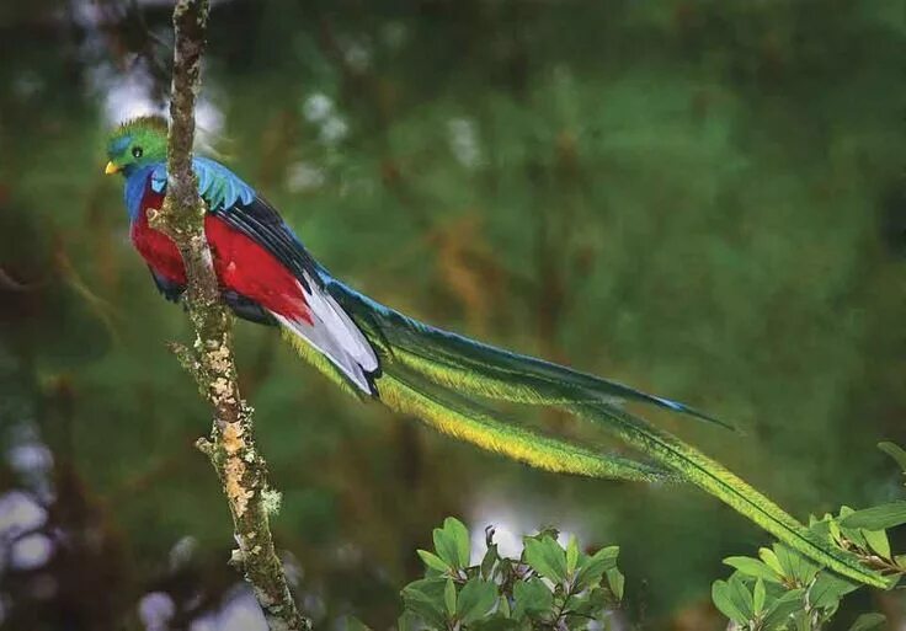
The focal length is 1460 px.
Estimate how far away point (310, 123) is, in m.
1.520
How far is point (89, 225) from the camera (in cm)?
150.8
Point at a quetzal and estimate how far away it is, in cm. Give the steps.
Pixel: (420, 351)
Opposite edges: (112, 172), (881, 584)
Apparent size = √((881 - 112)² + (584 - 172)²) = 872 px
Real size ≈ 88.2 cm
Distance from the camera = focal length · real size / apparent size = 1460 · 88.2 / 872 = 147.7 cm
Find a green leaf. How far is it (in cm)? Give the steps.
Pixel: (753, 567)
Opposite edges: (724, 559), (782, 578)
Apparent size = √((782 - 724)² + (578 - 559)²) = 61 px
Real size ≈ 5.6 cm
Distance from the camera = focal length · real size / apparent size = 1460 · 5.6 / 61 = 134.0 cm
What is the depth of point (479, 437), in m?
1.480
